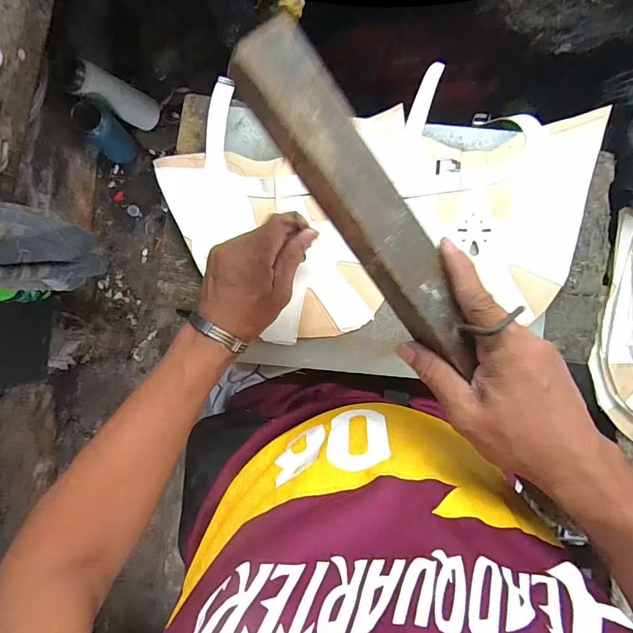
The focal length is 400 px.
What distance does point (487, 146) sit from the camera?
1.434ft

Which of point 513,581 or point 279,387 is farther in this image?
point 279,387

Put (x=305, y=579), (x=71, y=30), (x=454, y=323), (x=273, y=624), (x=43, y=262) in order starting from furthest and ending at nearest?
(x=71, y=30) > (x=43, y=262) > (x=454, y=323) > (x=305, y=579) > (x=273, y=624)

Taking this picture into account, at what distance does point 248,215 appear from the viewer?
1.442 feet

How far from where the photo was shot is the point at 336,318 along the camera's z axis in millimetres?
445

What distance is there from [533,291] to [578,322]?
8.1cm

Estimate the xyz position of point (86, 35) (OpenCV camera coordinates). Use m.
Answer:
(-0.479, -0.585, 0.835)

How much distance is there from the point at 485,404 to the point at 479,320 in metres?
0.057

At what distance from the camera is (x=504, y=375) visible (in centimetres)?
27.0

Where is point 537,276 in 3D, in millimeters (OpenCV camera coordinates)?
(239, -44, 438)

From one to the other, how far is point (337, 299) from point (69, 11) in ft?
2.654

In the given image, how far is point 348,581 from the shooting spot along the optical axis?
229 mm

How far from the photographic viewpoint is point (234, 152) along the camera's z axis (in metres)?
0.434

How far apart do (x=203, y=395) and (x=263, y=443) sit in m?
0.101

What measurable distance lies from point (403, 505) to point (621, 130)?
1.674 feet

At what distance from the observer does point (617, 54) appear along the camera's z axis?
1.611 ft

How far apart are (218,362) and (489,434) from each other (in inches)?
9.20

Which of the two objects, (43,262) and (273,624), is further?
(43,262)

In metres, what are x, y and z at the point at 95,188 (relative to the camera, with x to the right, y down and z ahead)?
(-0.536, -0.311, 0.974)

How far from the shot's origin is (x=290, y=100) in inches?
9.31

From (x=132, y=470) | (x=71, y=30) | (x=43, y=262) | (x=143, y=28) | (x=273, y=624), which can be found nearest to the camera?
(x=273, y=624)

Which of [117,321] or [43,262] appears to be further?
[117,321]

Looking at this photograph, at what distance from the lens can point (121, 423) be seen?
0.345 metres
